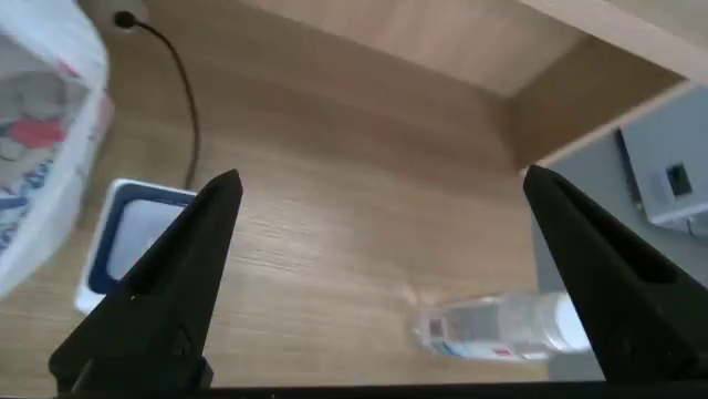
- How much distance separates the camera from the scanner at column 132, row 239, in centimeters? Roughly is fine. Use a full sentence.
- The scanner at column 132, row 239 appears at a camera distance of 29 cm.
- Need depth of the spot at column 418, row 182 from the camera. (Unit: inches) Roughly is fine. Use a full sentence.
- The z-distance from the camera to the spot at column 418, row 182 is 19 in.
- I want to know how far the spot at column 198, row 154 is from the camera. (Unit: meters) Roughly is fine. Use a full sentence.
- From the lens, the spot at column 198, row 154 is about 0.40 m away.
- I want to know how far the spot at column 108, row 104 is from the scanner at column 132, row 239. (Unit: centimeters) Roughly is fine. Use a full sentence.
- The vector from the spot at column 108, row 104 to the scanner at column 132, row 239 has a length of 13 cm.
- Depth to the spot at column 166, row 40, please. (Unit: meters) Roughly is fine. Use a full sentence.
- Measured from the camera, the spot at column 166, row 40 is 0.43 m away.
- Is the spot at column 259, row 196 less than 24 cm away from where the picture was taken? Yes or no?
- no
